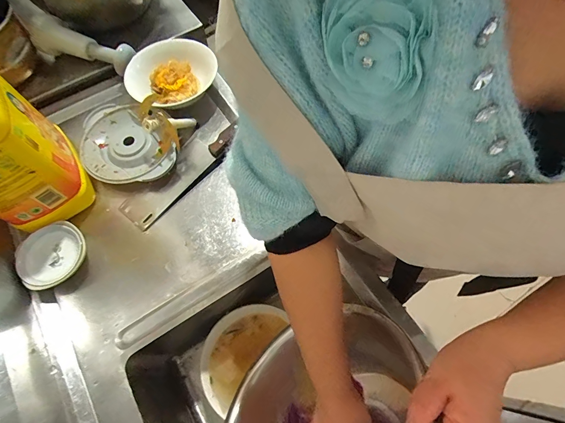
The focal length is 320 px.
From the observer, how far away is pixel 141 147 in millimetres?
576

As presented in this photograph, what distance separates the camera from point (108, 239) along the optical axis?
0.531 m

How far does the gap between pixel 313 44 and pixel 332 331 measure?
29.4 cm

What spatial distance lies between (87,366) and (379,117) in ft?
1.661

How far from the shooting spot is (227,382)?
559mm

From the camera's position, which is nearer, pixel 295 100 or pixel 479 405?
pixel 295 100

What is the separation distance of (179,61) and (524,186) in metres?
0.628

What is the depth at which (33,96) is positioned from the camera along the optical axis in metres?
0.595

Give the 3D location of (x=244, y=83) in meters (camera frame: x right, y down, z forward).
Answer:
(-0.025, -0.084, 0.212)

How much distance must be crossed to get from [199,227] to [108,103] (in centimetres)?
31.9

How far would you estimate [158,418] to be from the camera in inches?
22.44

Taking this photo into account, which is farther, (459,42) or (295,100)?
(295,100)

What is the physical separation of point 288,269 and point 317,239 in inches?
1.83

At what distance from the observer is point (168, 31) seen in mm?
711

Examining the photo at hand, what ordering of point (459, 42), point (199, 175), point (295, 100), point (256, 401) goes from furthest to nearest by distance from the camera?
point (199, 175)
point (256, 401)
point (295, 100)
point (459, 42)

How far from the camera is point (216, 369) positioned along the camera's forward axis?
564 mm

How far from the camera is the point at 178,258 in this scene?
0.512 m

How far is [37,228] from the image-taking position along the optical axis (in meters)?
0.507

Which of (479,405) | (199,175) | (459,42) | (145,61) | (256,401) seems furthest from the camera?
(145,61)

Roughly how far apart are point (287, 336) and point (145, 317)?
0.695 feet

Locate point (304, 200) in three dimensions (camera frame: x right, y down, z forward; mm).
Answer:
(18, -10, 277)

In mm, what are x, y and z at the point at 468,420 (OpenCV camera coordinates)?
(146, 164, 254)
